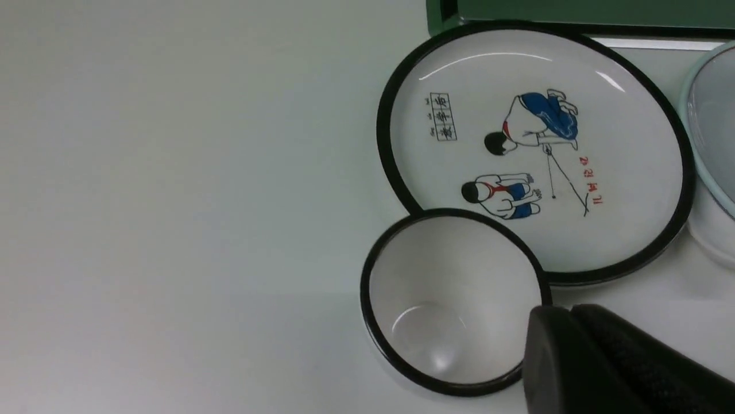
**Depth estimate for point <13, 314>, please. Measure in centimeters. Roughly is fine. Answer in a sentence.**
The estimated depth of point <13, 314> from the camera is 27 centimeters.

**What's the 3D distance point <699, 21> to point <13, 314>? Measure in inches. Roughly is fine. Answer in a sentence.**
Measured point to point, point <699, 21> and point <13, 314> are 20 inches apart.

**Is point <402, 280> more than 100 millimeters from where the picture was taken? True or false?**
True

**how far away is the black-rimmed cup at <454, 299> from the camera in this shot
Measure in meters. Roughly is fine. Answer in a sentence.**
From where the picture was taken, the black-rimmed cup at <454, 299> is about 0.27 meters away.

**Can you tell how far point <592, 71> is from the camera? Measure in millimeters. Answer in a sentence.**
Measured from the camera, point <592, 71> is 351 millimeters away.

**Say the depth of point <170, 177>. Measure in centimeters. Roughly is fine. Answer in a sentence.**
The distance from the camera to point <170, 177> is 32 centimeters.

